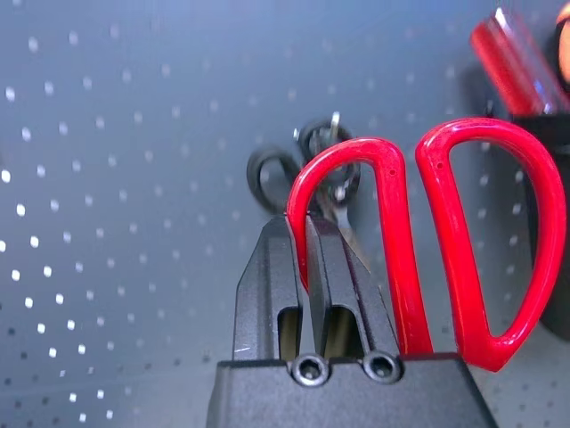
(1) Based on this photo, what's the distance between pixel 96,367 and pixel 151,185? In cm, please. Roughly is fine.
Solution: about 17 cm
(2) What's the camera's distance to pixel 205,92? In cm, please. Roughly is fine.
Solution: about 23 cm
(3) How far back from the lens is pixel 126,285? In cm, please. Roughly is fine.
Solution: about 28 cm
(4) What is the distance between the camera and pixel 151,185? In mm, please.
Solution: about 254 mm
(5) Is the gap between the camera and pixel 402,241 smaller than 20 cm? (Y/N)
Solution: Y
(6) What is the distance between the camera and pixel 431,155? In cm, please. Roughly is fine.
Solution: about 12 cm
